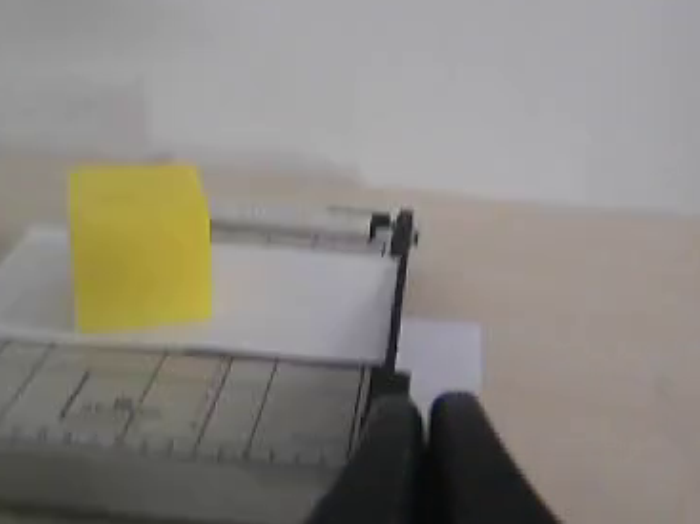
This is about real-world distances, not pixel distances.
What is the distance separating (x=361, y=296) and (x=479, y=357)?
0.078 meters

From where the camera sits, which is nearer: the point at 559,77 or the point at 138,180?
the point at 138,180

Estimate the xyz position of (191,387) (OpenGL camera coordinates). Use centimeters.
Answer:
(-6.8, -5.4, -42.1)

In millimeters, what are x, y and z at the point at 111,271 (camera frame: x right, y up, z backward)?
(-108, -4, -442)

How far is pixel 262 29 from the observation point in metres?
0.661

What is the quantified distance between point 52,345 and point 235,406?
0.317ft

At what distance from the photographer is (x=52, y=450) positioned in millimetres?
386

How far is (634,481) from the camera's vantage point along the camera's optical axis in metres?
0.431

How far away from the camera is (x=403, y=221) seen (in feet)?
1.891

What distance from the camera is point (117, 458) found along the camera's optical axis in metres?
0.383

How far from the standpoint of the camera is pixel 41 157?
29.11 inches

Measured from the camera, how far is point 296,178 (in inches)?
28.33

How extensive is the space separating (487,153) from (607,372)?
0.228 meters

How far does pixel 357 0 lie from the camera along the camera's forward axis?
0.639 metres

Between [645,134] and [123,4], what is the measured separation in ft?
1.248

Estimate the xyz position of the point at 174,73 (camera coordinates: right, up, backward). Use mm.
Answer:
(-127, 137, -690)

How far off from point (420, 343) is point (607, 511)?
0.490ft

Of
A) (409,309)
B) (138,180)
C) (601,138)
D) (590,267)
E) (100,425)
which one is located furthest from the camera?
(601,138)

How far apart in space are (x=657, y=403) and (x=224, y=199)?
1.121ft

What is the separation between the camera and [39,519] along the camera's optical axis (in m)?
0.403

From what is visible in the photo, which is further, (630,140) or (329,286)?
(630,140)

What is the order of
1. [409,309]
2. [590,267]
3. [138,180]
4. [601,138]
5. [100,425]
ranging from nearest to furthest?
[100,425] < [138,180] < [409,309] < [590,267] < [601,138]

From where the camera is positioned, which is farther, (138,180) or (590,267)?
(590,267)
